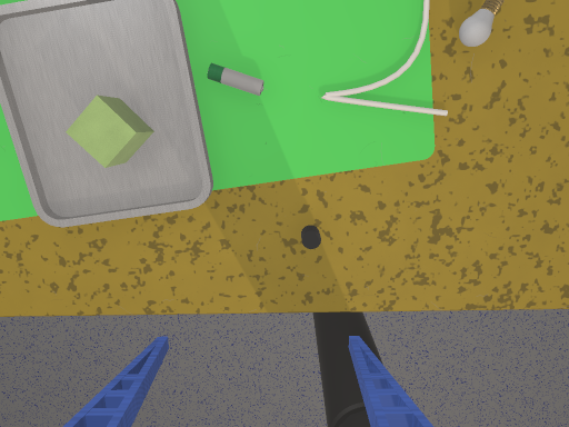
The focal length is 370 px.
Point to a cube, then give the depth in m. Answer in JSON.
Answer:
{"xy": [109, 130], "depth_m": 0.310}

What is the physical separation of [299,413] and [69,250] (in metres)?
1.343

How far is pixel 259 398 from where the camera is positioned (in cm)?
144.5

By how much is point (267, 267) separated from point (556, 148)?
0.308 metres

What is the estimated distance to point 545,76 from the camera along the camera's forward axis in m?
0.339

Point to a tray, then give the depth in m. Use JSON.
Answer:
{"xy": [81, 67], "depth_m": 0.338}

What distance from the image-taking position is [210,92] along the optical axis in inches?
13.61

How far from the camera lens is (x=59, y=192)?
36.7 centimetres

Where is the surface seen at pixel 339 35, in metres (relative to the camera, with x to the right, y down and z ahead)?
(0.050, -0.162, 0.332)

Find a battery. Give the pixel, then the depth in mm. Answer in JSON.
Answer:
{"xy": [236, 79], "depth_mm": 329}

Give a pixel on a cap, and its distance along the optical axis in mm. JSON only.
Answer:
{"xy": [310, 237], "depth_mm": 358}

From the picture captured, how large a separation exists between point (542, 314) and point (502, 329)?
0.151m

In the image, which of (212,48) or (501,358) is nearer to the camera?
(212,48)

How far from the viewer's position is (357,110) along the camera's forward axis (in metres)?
0.348

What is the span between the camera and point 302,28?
0.331m

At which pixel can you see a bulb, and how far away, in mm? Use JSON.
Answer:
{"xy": [479, 23], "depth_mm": 307}

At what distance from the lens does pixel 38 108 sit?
348 millimetres

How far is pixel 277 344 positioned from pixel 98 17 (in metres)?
1.259

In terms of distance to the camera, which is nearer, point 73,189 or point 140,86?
point 140,86

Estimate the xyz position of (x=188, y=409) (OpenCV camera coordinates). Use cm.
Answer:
(-38.3, 78.3, 146.1)

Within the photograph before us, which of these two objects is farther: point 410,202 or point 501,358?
point 501,358

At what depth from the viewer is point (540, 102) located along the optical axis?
1.132 feet
